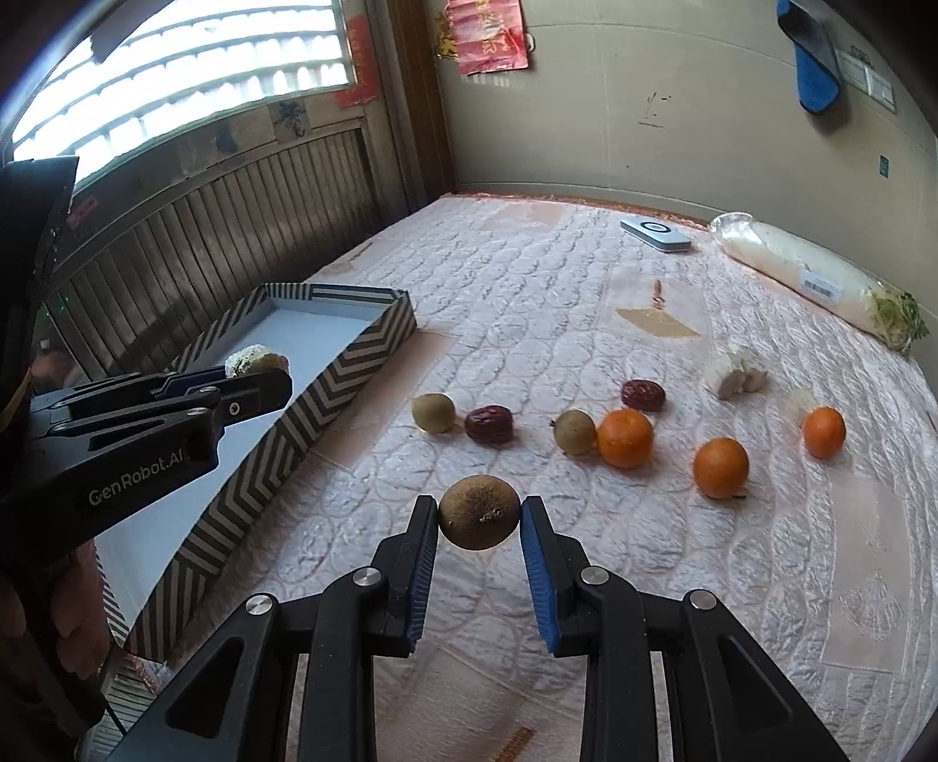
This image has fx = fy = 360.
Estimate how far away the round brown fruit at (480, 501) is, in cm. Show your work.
True size: about 2.5 cm
Edge pixels: (480, 474), (480, 550)
Size in pixels = 550 - 474 = 76 px
Distance = focal length * true size / size in pixels = 360 * 2.5 / 76 = 11.8 cm
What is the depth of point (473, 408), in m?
0.23
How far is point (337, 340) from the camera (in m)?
0.30
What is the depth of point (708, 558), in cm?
13.9
